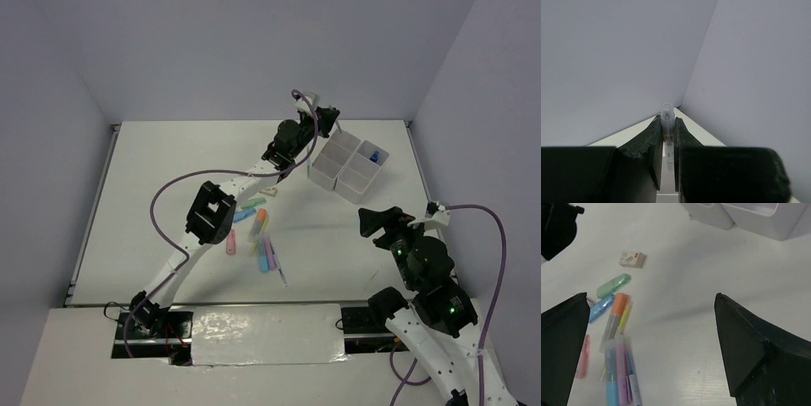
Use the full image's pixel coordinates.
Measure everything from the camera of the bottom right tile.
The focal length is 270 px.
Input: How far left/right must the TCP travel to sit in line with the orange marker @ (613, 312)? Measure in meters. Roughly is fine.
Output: left by 0.09 m
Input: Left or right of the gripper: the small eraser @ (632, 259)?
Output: left
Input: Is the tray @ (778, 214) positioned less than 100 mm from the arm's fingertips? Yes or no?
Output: no
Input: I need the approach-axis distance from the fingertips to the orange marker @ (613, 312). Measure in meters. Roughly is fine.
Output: 0.18 m
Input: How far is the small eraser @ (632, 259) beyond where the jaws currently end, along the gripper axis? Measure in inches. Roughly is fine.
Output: 11 in
